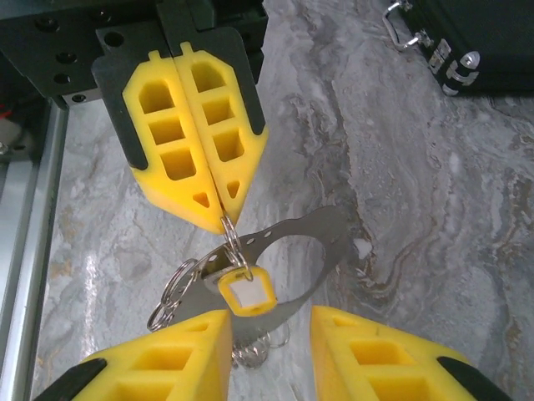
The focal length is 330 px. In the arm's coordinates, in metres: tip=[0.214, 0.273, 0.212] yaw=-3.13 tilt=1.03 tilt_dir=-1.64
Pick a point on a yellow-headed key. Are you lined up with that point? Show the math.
Yellow-headed key: at (246, 292)
Going straight down, the gripper lands at: (238, 381)
Error right in the picture ≈ -0.006 m, ignoring height (the point only appears right of the landing spot because of the viewpoint)
Error up in the picture ≈ 0.018 m
Picture right, in the arm's axes = (cos(yaw), sin(yaw)) = (cos(-3.13), sin(-3.13)) = (-1.000, -0.012)
Picture up, in the arm's axes = (-sin(yaw), cos(yaw)) = (0.012, -1.000)
Move = error right × picture right + error up × picture up = -0.006 × (-1.000, -0.012) + 0.018 × (0.012, -1.000) = (0.006, -0.018) m
New position = tip + move = (0.214, 0.273) + (0.006, -0.018) = (0.220, 0.255) m
Length of the move = √(0.006² + (-0.018)²) = 0.019 m
Lined up (within 0.02 m)? 0.019 < 0.02, so yes
